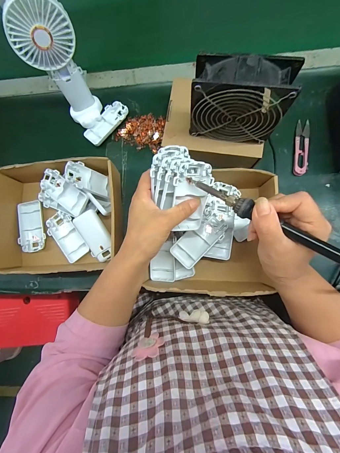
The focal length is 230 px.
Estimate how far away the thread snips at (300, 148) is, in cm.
39.9
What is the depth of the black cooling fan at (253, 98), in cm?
30.6
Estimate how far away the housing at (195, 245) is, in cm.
36.0
